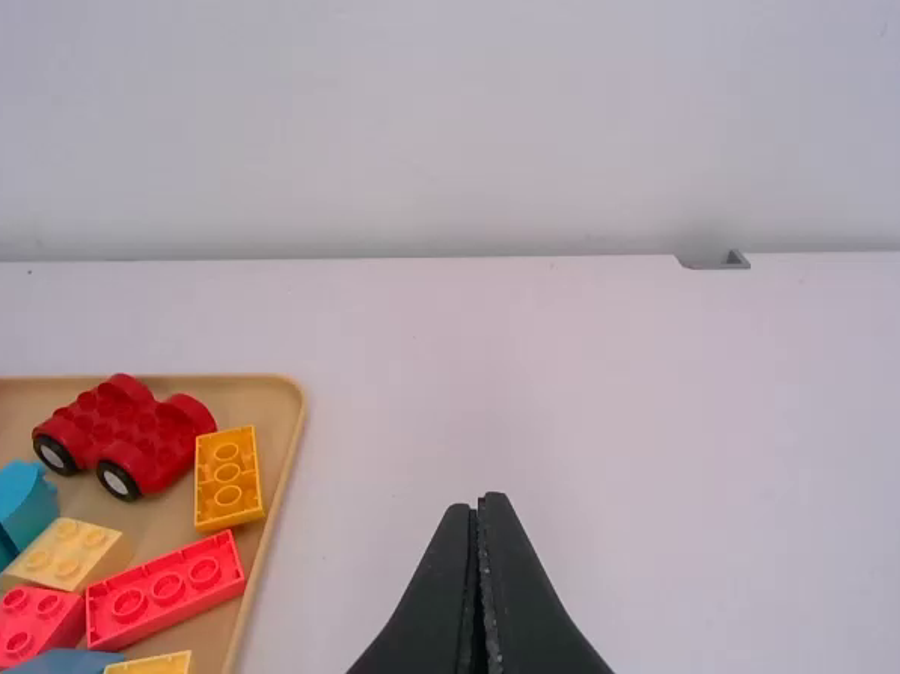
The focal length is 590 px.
Input: Give the fingertip-relative position of the pale yellow brick seen at (65,552), gripper frame. Reply in plain English.
Output: To get to the pale yellow brick seen at (65,552): 7.6 inches to the left, 5.8 inches down and 5.0 inches forward.
Input: In the hand cam, gripper up or down to aim squarely at the long red brick seen at (166,590)? Tell me briefly.
Output: Down, in its own frame.
Input: What's the approach-axis offset to the long red brick seen at (166,590) from the fingertips? Tell me briefly.
Output: Around 4.5 inches forward.
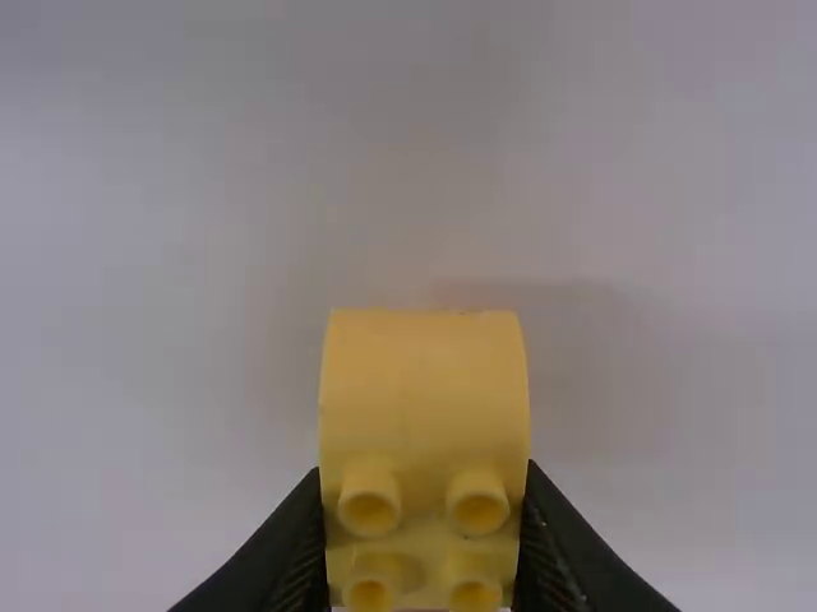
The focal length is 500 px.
Input: Give the fingertip-relative position of the yellow block seen at (424,397), gripper frame. Reply in plain English.
Output: To get to the yellow block seen at (424,397): 0.0 inches to the right, 1.0 inches up and 0.2 inches back.
